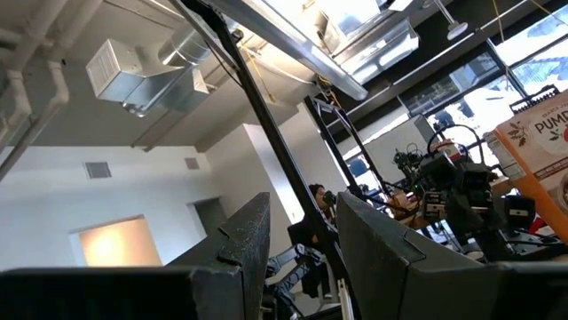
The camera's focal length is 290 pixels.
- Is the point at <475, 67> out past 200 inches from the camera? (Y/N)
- N
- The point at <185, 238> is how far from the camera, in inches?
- Estimated at 147.5 inches.
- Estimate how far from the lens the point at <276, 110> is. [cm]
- 424.4 centimetres.
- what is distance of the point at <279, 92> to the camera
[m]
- It's 3.975 metres away.
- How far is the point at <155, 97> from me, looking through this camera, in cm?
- Looks like 269.1 centimetres.
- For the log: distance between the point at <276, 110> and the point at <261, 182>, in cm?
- roughly 107.5 centimetres
